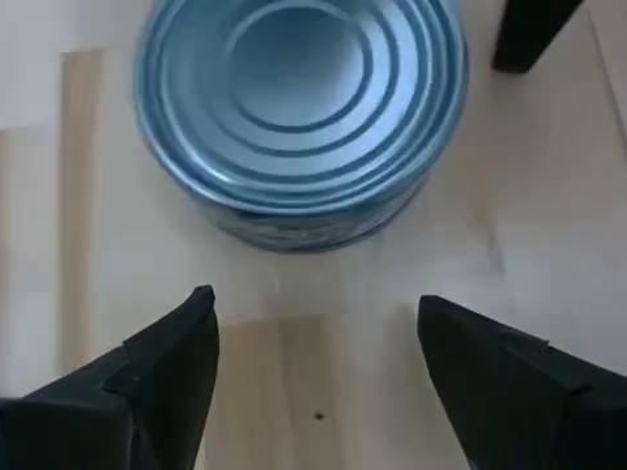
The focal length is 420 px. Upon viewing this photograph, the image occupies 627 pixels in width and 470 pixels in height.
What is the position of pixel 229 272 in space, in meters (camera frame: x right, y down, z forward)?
(-0.025, 0.011, 0.124)

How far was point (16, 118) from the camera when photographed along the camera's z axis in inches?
5.43

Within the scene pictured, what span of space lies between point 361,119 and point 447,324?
1.90 inches

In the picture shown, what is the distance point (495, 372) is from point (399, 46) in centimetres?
7.1

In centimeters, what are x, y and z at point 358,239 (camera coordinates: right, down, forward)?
(1.3, 0.1, 12.6)

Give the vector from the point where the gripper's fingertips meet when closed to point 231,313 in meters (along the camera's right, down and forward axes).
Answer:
(-0.027, 0.003, 0.012)

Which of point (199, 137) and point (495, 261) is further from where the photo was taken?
point (495, 261)

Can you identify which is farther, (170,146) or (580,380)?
(170,146)

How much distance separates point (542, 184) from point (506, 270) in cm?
2.8

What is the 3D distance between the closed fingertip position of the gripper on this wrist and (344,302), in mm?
13

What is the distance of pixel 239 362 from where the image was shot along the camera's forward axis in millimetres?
118

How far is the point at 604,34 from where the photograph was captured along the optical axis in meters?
0.139

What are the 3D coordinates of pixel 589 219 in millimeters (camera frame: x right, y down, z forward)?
(78, -4, 125)

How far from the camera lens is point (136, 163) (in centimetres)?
13.3

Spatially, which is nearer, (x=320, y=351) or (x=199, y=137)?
(x=199, y=137)

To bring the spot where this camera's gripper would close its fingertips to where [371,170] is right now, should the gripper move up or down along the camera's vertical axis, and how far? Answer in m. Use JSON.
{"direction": "up", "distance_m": 0.033}

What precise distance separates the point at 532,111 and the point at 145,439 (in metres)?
0.135

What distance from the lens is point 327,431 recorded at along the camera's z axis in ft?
0.372

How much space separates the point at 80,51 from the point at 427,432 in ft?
0.540

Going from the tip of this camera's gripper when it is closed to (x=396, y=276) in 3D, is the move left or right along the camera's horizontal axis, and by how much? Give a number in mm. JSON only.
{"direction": "right", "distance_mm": 20}

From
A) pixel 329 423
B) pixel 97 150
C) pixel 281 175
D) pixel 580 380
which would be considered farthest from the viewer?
pixel 97 150

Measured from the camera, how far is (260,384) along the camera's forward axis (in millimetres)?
117

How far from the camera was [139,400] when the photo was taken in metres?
0.059

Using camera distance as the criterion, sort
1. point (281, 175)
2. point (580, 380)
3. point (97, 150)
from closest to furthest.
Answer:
point (580, 380), point (281, 175), point (97, 150)

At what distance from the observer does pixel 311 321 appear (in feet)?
0.395

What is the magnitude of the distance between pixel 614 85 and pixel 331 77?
3.78 inches

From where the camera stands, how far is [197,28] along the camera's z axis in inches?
3.90
